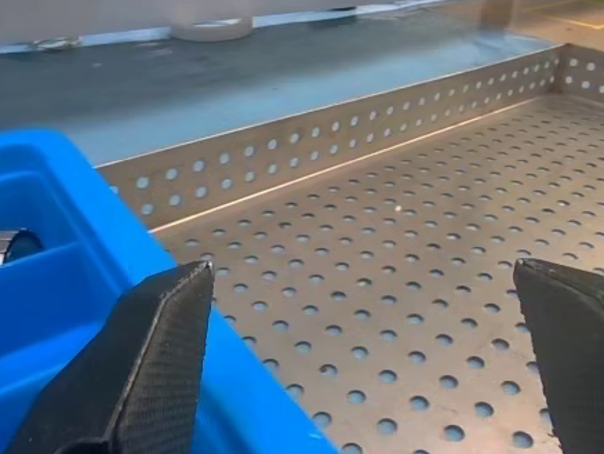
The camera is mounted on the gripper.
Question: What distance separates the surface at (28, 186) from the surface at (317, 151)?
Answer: 160 mm

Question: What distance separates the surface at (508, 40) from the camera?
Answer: 595 mm

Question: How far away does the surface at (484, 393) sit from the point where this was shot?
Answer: 184 mm

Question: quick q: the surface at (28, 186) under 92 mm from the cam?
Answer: no

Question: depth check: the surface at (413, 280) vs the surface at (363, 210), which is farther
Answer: the surface at (363, 210)

